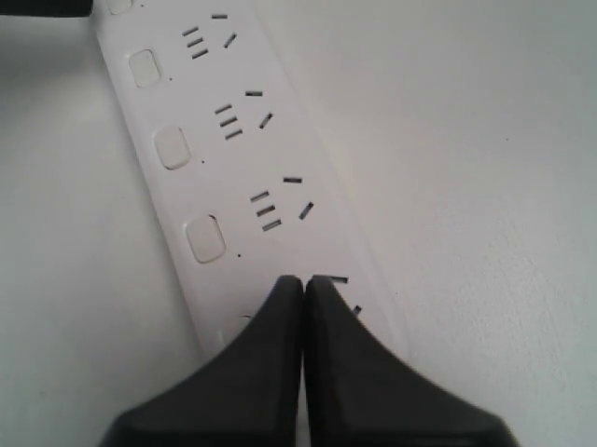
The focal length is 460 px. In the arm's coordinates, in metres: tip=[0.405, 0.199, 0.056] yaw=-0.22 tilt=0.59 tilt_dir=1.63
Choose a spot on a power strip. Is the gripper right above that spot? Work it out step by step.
Power strip: at (249, 200)
Spot straight below the gripper: (329, 321)
Error right in the picture ≈ -0.030 m
Error up in the picture ≈ 0.046 m
Picture right, in the arm's axes = (cos(yaw), sin(yaw)) = (cos(-0.22), sin(-0.22)) = (0.976, -0.218)
Picture up, in the arm's axes = (-sin(yaw), cos(yaw)) = (0.218, 0.976)
Move = error right × picture right + error up × picture up = -0.030 × (0.976, -0.218) + 0.046 × (0.218, 0.976) = (-0.019, 0.051) m
New position = tip + move = (0.405, 0.199) + (-0.019, 0.051) = (0.386, 0.250) m
Length of the move = √((-0.019)² + 0.051²) = 0.054 m
Lined up (within 0.02 m)? 0.054 ≥ 0.02, so no
